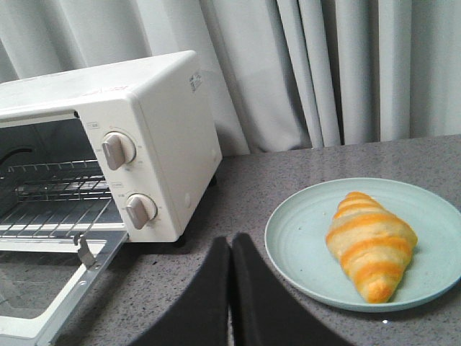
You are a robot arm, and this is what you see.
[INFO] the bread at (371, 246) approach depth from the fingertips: 18 cm
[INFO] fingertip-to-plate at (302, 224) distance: 33 cm
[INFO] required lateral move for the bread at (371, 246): Right
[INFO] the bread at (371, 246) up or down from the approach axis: Down
